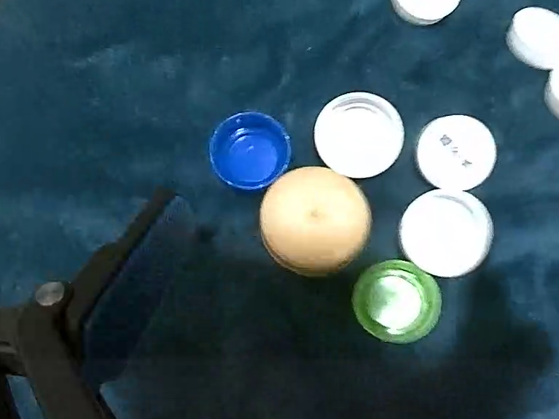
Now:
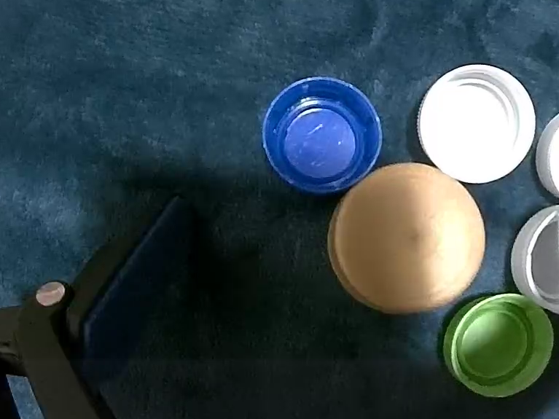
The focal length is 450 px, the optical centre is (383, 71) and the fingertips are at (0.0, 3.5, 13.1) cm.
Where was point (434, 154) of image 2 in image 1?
[326, 159]
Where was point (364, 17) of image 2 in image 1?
[276, 66]
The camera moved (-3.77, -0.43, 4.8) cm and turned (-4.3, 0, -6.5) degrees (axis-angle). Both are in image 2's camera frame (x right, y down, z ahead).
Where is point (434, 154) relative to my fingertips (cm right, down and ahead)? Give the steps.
Same point in image 1: (326, 159)
Lens distortion: small
With the camera's turn undone = (326, 159) rotated by (4.3, 0, 6.5) degrees = (319, 118)
Disparity in x = 319 - 434 = -115 px
Pixels from centre = 319 - 383 = -64 px
Depth = (focal length · move right - pixels from centre · move ahead) / disparity = (450 · (-3.77) - (-64) · 4.8) / (-115) = (-1696.5 - (-307.2)) / (-115) = -1389.3 / (-115) = 12.1 cm
Right of the camera = (x - centre x) · depth / focal length = (434 - 383) · 12.1 / 450 = 1.4 cm
Down from the camera = (y - centre y) · depth / focal length = (154 - 71) · 12.1 / 450 = 2.2 cm
Offset = (right, down, depth) - fingertips = (1.4, 2.2, 12.1) - (0.0, 3.5, 13.1) = (1.4, -1.3, -1.0) cm
Would closing now pinch that exact spot? maybe
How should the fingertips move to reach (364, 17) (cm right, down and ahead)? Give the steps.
Same point in image 1: (276, 66)
Lens distortion: small
With the camera's turn undone = (276, 66) rotated by (4.3, 0, 6.5) degrees = (279, 20)
Disparity in x = 279 - 364 = -85 px
Pixels from centre = 279 - 383 = -104 px
Depth = (focal length · move right - pixels from centre · move ahead) / disparity = (450 · (-3.77) - (-104) · 4.8) / (-85) = (-1696.5 - (-499.2)) / (-85) = -1197.3 / (-85) = 14.1 cm
Right of the camera = (x - centre x) · depth / focal length = (364 - 383) · 14.1 / 450 = -0.6 cm
Down from the camera = (y - centre y) · depth / focal length = (17 - 71) · 14.1 / 450 = -1.7 cm
Offset = (right, down, depth) - fingertips = (-0.6, -1.7, 14.1) - (0.0, 3.5, 13.1) = (-0.6, -5.2, 1.0) cm
Would closing now pinch that exact spot? no
